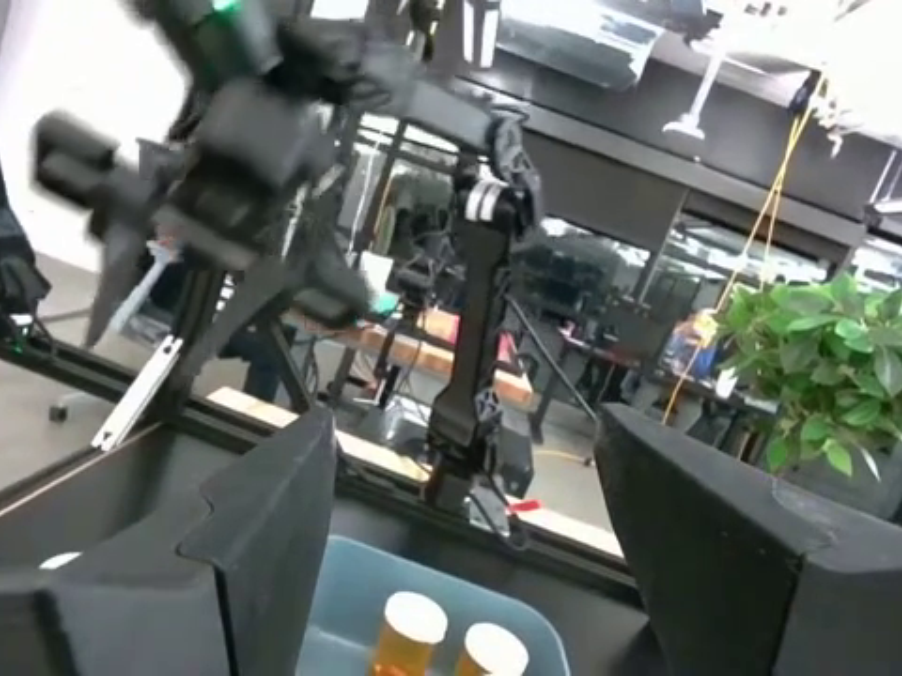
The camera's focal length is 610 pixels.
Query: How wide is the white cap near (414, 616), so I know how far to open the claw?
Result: Approximately 0.044 m.
